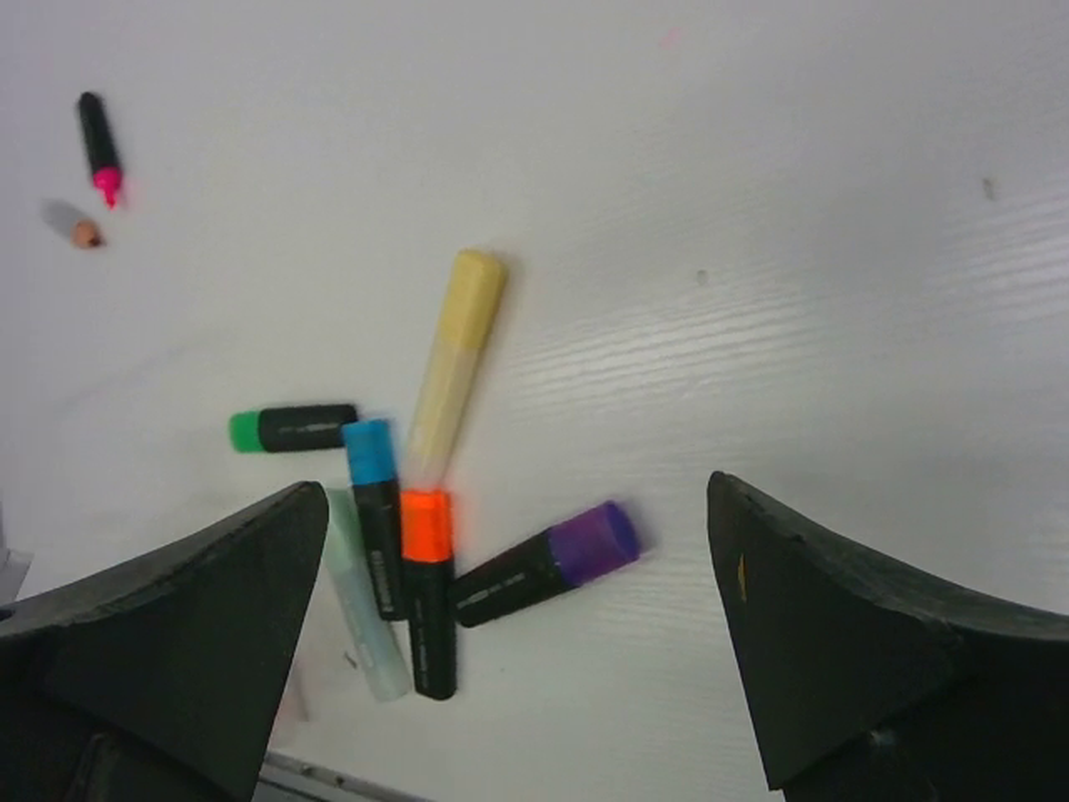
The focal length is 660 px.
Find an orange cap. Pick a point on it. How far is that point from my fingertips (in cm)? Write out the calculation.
Where the fingertips would meet: at (514, 491), depth ≈ 14.9 cm
Orange cap: at (425, 508), depth ≈ 31.7 cm
Ahead = object depth − fingertip depth = 31.7 − 14.9 = 16.8 cm
Right of the fingertips ≈ -4.9 cm
Down from the fingertips ≈ 3.0 cm
Straight-line distance = √(ahead² + right² + down²) = √(16.8² + (-4.9)² + 3.0²) = 17.8 cm
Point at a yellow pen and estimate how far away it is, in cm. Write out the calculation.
Pixel: (476, 283)
Edge pixels: (428, 365), (473, 377)
Apparent span = √((473 − 428)² + (377 − 365)²) = 47 px
Real span ≈ 2.2 cm
Distance = focal length × real span ÷ apparent span = 660 × 2.2 ÷ 47 = 30.9 cm
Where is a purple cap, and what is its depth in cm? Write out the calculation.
Pixel: (595, 542)
Edge pixels: (556, 561), (632, 526)
Apparent span = √((632 − 556)² + (561 − 526)²) = 84 px
Real span ≈ 3.4 cm
Distance = focal length × real span ÷ apparent span = 660 × 3.4 ÷ 84 = 26.7 cm
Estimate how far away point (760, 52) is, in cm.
22.4
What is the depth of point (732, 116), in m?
0.231
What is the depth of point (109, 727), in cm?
7.4
